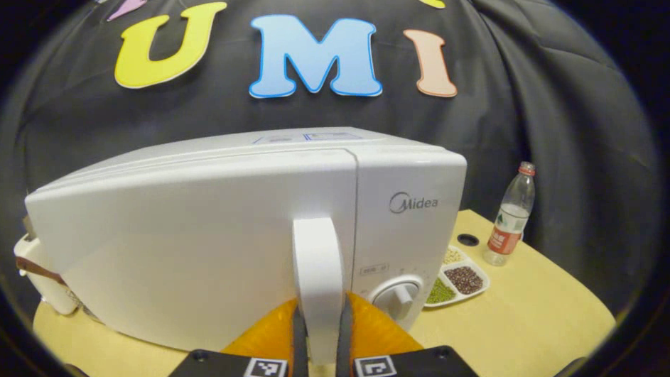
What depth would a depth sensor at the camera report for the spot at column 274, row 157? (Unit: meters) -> approximately 0.118 m
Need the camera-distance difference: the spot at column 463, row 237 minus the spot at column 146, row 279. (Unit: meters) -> approximately 0.376 m
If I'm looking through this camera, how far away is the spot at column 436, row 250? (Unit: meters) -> approximately 0.153 m
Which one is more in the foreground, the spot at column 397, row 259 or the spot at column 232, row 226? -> the spot at column 232, row 226
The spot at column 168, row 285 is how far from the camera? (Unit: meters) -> approximately 0.119 m
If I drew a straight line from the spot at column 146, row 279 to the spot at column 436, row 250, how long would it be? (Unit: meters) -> approximately 0.225 m
